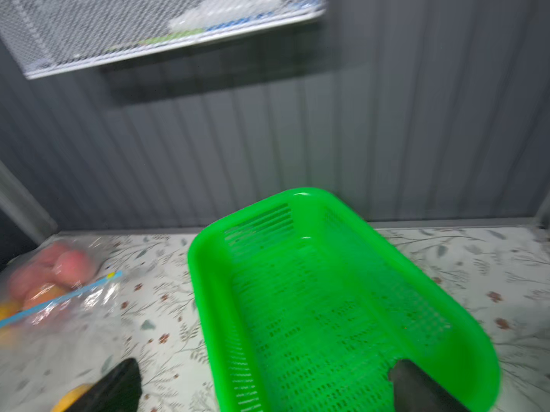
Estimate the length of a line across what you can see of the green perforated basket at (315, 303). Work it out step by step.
Real span ~ 26.7 cm
Edges: (208, 355), (453, 300)
Span in pixels = sqrt((453 - 208)**2 + (355 - 300)**2) = 251 px
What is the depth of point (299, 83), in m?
0.406
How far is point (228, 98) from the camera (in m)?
0.436
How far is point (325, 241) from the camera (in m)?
0.492
